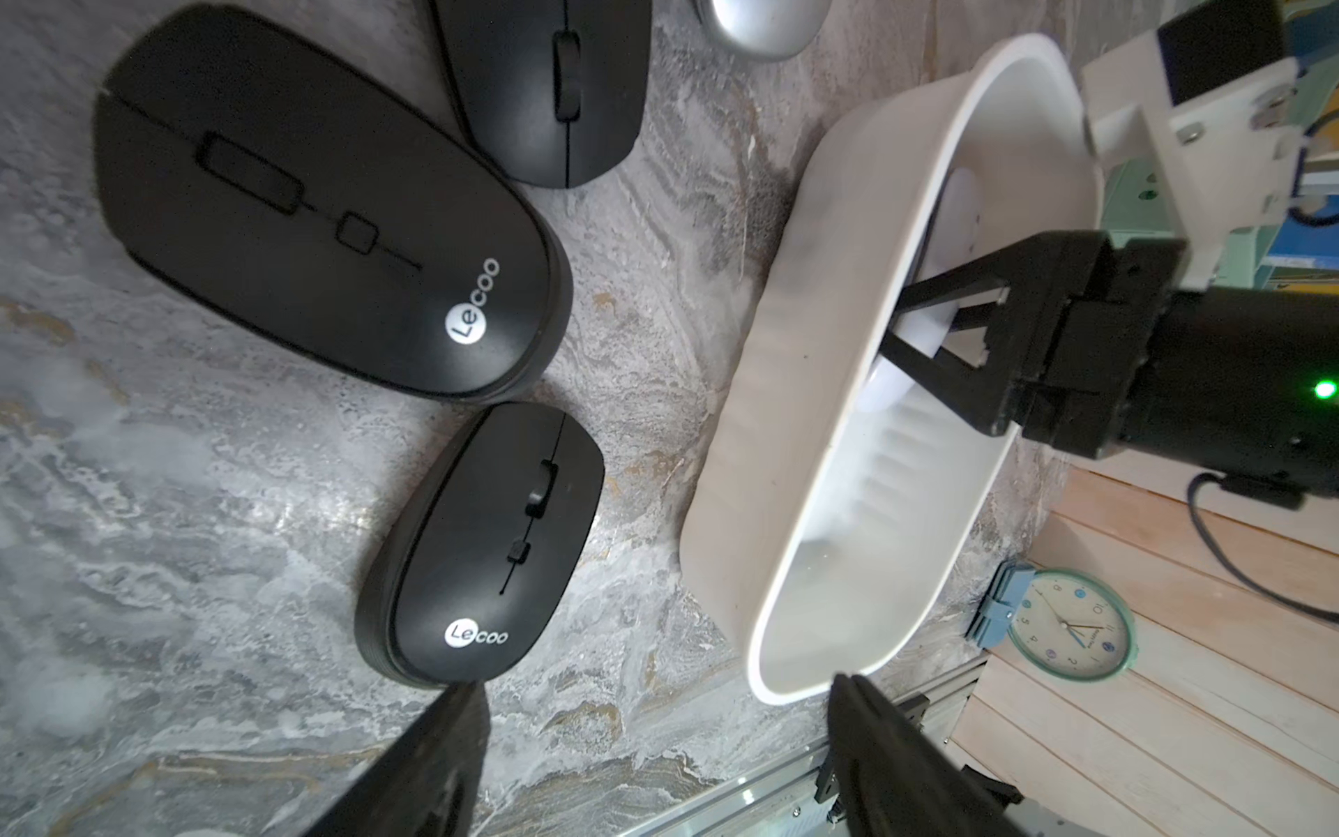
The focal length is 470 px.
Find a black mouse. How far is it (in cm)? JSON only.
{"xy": [295, 199], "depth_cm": 9.4}
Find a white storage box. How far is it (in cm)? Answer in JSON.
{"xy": [834, 510], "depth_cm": 29.1}
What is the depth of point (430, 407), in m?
0.144
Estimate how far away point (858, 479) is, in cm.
29.2
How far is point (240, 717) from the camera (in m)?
0.143
